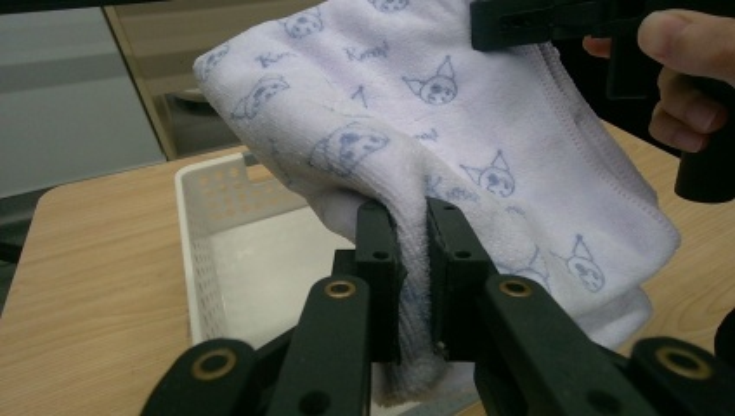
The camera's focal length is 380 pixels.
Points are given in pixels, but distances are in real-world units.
How far do you reckon pixel <87, 134> is from pixel <370, 169>?
58 in

What's the spatial distance between pixel <408, 175> and pixel <335, 318>?
2 in

How far does the camera sit from pixel <408, 175>?
4 in

Find the depth of pixel <630, 37>.
6 in

Along the viewing direction, how far away is pixel <293, 143>?
4 in

distance from camera to pixel <370, 169>?
4 in

